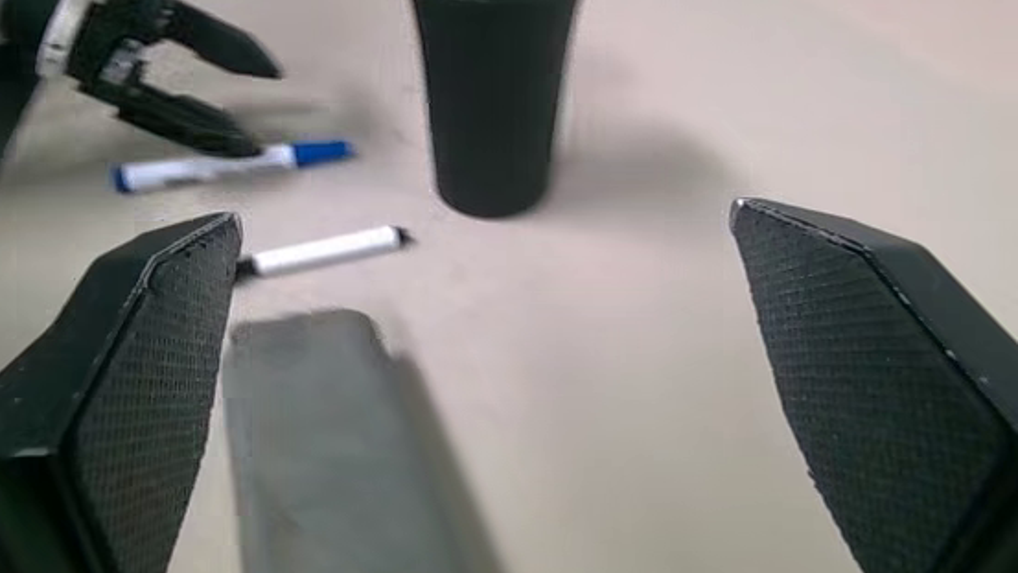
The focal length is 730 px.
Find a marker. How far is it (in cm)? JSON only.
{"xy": [185, 172], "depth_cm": 39.4}
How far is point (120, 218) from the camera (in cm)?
37.0
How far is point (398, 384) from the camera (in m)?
0.249
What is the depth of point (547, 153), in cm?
35.3
